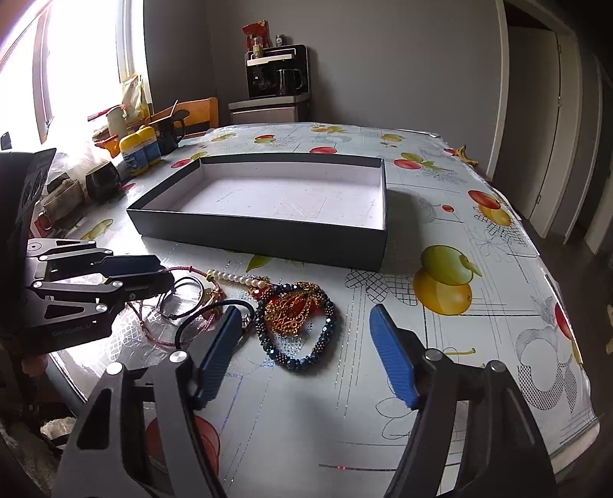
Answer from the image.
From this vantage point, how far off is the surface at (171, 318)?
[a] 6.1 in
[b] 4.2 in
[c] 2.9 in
a

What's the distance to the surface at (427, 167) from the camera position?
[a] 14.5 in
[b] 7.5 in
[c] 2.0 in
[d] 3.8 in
a

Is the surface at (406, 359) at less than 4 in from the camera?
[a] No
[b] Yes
b

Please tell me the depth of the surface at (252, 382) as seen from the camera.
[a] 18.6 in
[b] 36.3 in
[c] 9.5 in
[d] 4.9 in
d

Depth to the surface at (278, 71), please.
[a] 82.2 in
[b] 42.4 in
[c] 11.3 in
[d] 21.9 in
b

